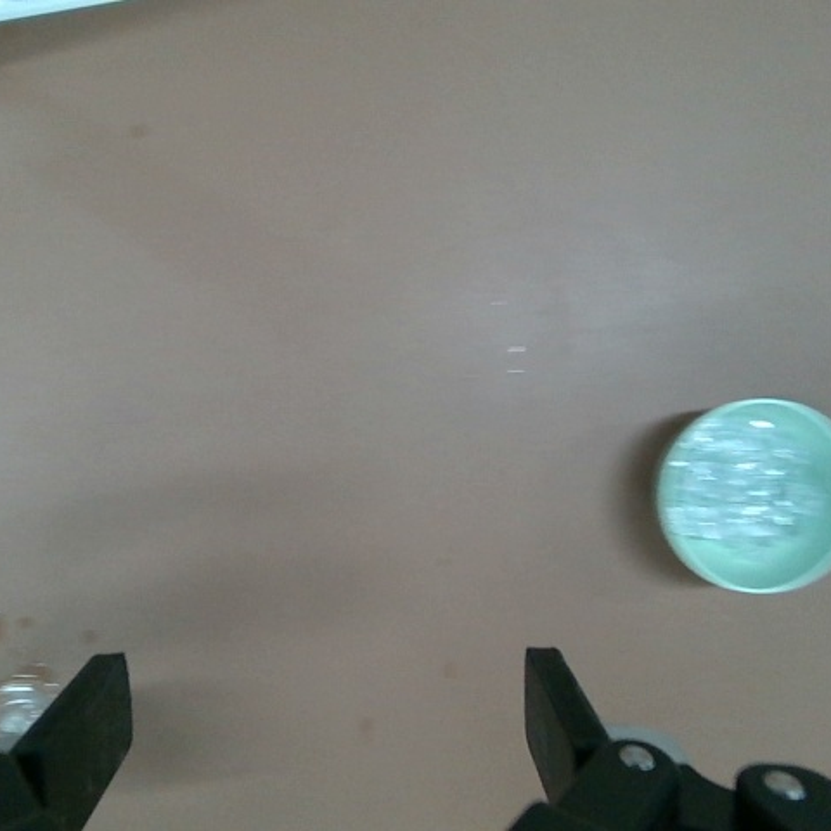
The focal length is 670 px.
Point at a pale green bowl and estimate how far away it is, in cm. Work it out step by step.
Pixel: (797, 454)
Endpoints: (761, 399), (761, 592)
Size in pixels = 592 - 399 = 193 px
Physical size ≈ 13.5 cm
Depth = focal length · physical size / size in pixels = 670 · 13.5 / 193 = 46.9 cm
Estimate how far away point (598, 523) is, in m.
0.510
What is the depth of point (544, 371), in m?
0.506
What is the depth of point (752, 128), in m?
0.497
